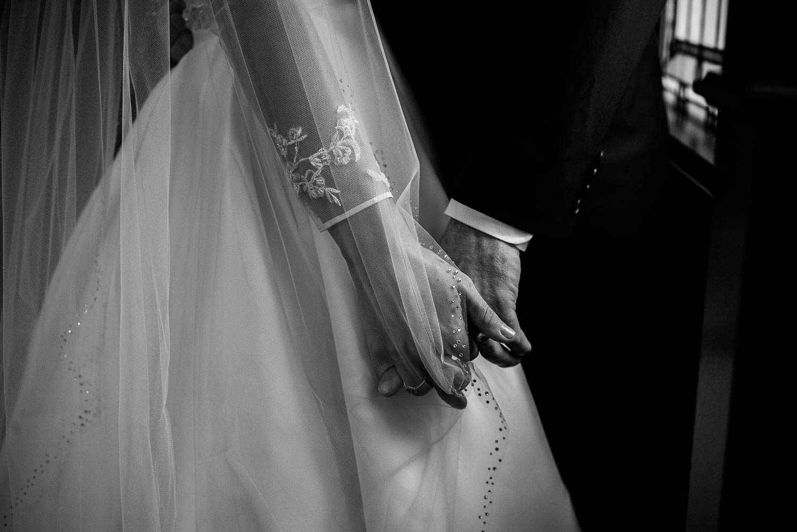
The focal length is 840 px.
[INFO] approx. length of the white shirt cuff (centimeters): 8.5
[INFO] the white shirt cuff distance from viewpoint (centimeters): 79.7
